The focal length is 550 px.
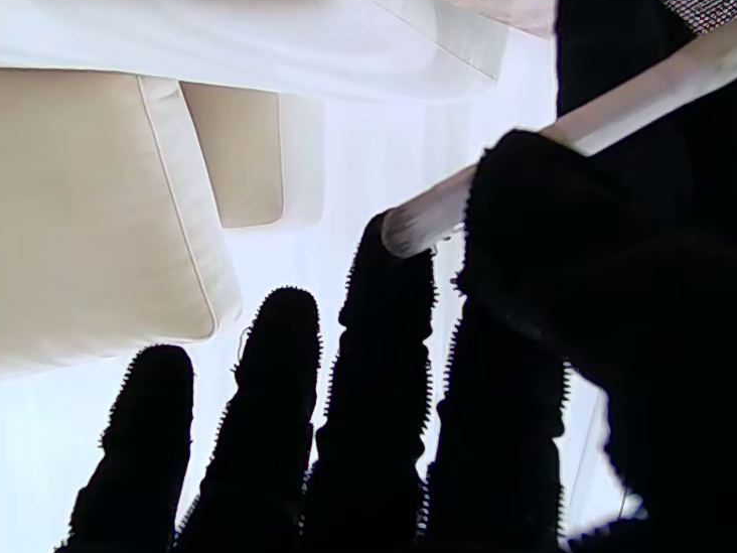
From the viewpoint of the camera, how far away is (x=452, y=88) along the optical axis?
0.657m

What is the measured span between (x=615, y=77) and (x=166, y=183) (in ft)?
1.184

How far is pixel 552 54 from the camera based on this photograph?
0.768 m

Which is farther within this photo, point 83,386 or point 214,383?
point 214,383

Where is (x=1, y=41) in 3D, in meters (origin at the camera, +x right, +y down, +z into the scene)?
(-0.239, -0.153, 0.345)

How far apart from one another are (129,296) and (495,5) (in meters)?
0.471

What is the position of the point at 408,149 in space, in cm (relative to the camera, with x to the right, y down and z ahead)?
(4.4, -14.3, 61.9)

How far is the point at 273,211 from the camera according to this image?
506 mm

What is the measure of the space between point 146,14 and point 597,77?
0.362 metres

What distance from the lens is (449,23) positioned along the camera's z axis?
62.1 cm

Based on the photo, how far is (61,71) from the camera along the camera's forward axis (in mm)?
374

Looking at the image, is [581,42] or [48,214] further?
[48,214]

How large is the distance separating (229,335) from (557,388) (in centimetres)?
41.1

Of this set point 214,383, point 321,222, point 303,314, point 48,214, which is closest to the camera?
point 303,314

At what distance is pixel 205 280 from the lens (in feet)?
1.539

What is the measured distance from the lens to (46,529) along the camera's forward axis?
40.4 cm

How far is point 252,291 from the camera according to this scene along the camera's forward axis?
502mm

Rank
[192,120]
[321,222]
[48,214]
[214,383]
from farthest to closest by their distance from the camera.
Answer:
[321,222] > [214,383] > [192,120] > [48,214]

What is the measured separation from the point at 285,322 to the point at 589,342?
83 millimetres

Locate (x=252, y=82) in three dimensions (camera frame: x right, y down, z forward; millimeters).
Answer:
(-100, -168, 469)

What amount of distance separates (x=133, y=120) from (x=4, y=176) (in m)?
0.099

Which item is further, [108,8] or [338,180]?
[338,180]

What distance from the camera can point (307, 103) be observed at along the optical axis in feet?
1.691
